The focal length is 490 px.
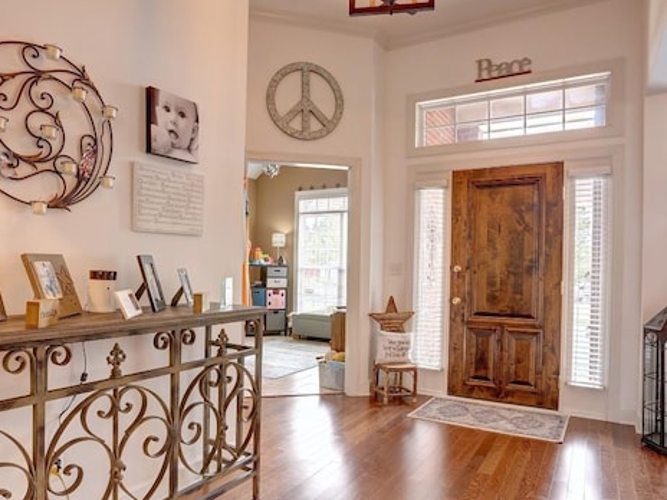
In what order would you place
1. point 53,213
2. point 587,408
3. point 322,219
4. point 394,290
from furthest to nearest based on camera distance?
point 322,219
point 394,290
point 587,408
point 53,213

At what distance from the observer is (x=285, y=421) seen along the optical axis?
3851mm

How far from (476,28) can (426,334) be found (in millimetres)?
2951

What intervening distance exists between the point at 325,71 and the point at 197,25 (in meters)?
2.06

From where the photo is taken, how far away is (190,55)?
270cm

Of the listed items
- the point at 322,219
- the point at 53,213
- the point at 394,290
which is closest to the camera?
the point at 53,213

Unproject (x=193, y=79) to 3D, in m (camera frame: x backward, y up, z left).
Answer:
(-2.72, 0.95, 0.79)

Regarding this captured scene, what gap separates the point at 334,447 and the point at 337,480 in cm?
51

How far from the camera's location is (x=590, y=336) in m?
4.15

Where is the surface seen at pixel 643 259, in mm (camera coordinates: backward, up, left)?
(-3873, -75, -2436)

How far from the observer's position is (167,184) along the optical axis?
2549 mm

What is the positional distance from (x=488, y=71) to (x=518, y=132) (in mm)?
654

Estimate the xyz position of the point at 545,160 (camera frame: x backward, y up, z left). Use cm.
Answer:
(-431, 79, -186)

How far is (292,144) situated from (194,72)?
1838 mm

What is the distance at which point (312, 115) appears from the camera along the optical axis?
4.57 metres

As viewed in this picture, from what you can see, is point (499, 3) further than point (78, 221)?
Yes

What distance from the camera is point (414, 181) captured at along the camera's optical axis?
4860 mm

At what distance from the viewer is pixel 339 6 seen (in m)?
4.38

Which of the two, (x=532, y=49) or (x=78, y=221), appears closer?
(x=78, y=221)

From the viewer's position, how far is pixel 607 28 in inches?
163

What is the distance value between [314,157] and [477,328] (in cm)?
221

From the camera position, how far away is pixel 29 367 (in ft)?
5.98

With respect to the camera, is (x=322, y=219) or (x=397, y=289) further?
(x=322, y=219)
